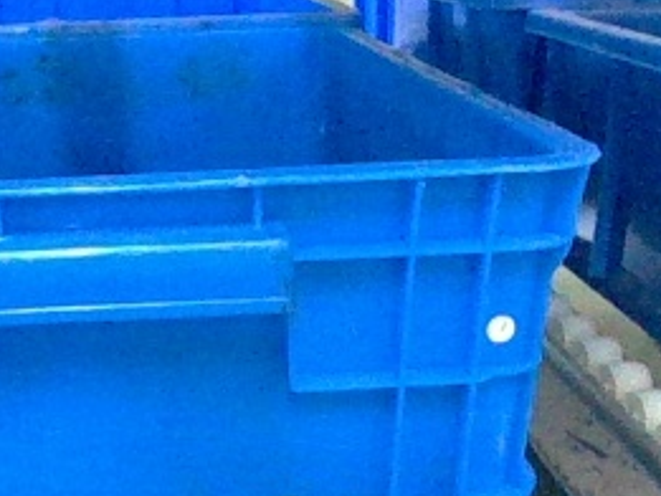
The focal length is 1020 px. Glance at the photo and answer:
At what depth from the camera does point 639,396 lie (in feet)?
1.942

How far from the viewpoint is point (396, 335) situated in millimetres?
363

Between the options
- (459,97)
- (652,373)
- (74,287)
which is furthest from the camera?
(652,373)

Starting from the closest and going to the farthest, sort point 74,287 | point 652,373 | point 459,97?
point 74,287 < point 459,97 < point 652,373

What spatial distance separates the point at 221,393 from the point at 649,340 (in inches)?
16.22

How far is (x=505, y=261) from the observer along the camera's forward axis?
364 millimetres

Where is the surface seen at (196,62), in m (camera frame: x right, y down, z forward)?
(-0.098, -0.132, 0.742)

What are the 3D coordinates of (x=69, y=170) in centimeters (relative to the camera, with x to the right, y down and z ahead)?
(-18.7, -5.5, 71.7)

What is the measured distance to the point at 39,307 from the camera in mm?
314

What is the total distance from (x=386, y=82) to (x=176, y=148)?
7.19 inches

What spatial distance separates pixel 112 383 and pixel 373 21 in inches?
32.72

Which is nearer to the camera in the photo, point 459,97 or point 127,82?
point 459,97

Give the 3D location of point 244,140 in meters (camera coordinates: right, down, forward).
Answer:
(-0.063, -0.075, 0.731)

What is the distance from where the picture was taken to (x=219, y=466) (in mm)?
364

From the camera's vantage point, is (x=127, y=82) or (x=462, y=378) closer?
(x=462, y=378)

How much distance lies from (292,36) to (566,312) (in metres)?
0.273

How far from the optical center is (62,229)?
321 mm

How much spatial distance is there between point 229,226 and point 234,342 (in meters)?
0.043

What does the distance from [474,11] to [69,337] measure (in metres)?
0.628

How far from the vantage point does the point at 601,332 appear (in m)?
0.705

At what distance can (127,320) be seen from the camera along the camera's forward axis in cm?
33.8

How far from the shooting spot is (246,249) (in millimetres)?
322

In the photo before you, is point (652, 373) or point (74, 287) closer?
point (74, 287)
